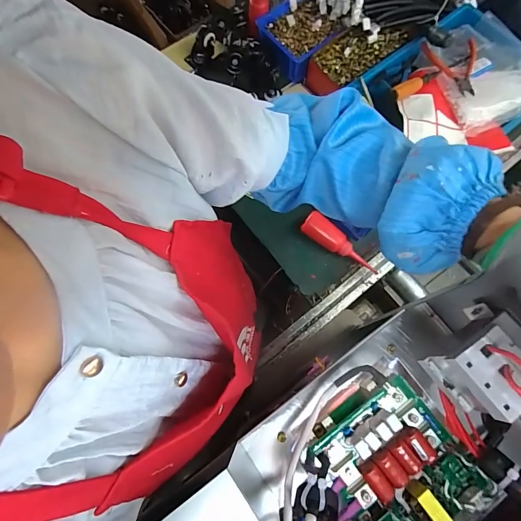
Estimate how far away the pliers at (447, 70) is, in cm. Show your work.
Opposite edges: (471, 38), (470, 94)
Physical size parallel to the image plane ≈ 11.5 cm
Apparent size = √((471 - 470)² + (94 - 38)²) = 56 px
Focal length ≈ 340 px
Distance from the camera = focal length × physical size / apparent size = 340 × 11.5 / 56 = 69.8 cm
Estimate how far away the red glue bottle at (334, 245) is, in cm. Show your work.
Opposite edges: (304, 219), (377, 273)
Physical size parallel to the image plane ≈ 17.5 cm
Apparent size = √((377 - 304)² + (273 - 219)²) = 91 px
Distance from the camera = focal length × physical size / apparent size = 340 × 17.5 / 91 = 65.4 cm
